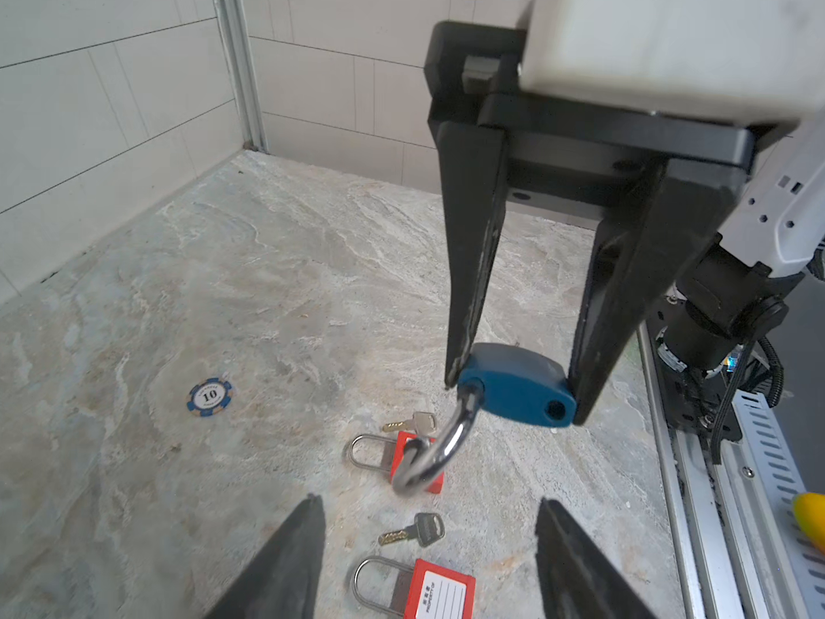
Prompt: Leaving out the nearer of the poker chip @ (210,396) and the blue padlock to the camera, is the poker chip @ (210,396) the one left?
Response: yes

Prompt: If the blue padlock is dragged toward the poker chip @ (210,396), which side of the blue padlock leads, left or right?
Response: left

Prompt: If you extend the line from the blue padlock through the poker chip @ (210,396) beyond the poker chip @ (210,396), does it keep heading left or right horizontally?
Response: left

